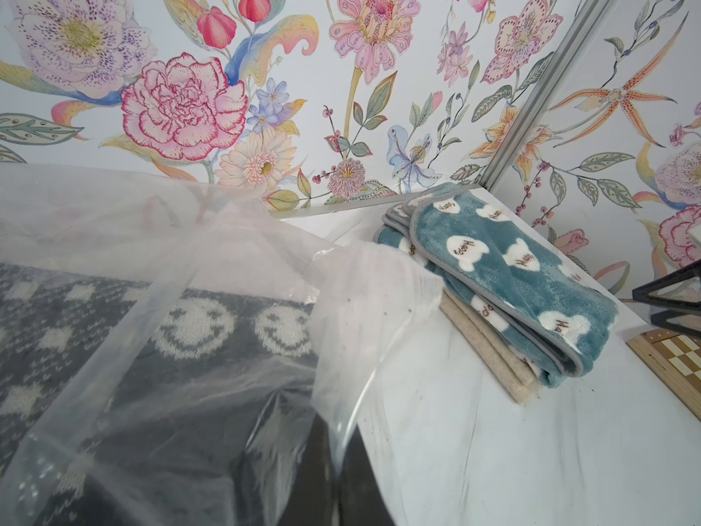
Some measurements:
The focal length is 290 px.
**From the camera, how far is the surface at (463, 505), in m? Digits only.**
0.305

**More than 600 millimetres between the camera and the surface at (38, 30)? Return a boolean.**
False

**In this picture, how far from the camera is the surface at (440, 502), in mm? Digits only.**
301

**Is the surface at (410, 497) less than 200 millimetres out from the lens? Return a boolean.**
False

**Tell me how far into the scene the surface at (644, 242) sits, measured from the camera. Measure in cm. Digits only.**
61.9

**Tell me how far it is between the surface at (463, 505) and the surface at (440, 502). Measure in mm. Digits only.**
26

